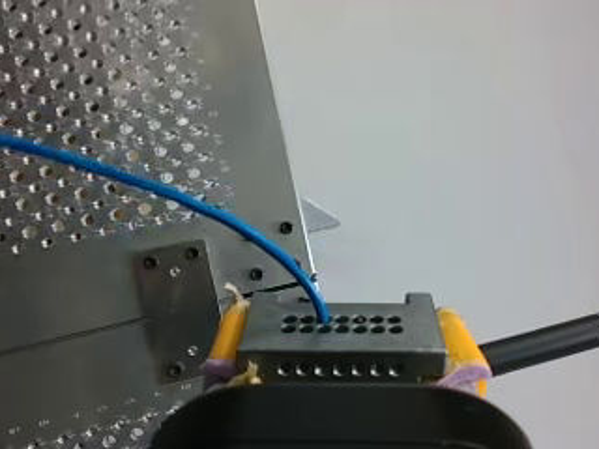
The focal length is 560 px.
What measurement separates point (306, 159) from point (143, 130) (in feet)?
2.065

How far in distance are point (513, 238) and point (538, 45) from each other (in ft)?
1.333

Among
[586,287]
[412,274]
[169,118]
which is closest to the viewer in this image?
[169,118]

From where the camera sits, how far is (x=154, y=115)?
1.425ft

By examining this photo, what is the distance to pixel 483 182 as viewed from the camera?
1.105 metres

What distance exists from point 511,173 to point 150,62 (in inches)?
34.29

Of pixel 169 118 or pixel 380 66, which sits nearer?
pixel 169 118

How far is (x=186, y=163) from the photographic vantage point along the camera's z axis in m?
0.435

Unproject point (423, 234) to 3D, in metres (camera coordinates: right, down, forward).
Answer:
(0.239, 0.020, 1.069)

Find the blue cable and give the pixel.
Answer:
[126,182]

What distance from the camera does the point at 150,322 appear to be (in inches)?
16.65

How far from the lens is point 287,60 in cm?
106.7

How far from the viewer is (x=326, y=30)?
1079mm

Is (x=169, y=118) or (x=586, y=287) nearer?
(x=169, y=118)

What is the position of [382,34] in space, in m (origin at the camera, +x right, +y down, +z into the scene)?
(0.162, -0.367, 1.095)

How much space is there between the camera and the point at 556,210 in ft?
3.710

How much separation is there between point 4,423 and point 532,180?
3.330 feet

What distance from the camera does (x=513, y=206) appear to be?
3.652ft

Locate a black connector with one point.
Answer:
[343, 335]
